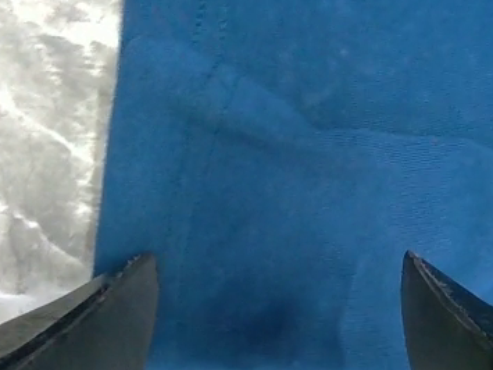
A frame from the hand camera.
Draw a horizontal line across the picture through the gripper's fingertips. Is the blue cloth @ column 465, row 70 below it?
no

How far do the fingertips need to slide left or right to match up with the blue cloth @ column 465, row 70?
right 5.7 cm

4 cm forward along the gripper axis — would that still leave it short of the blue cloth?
yes

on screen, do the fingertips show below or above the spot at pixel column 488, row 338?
above

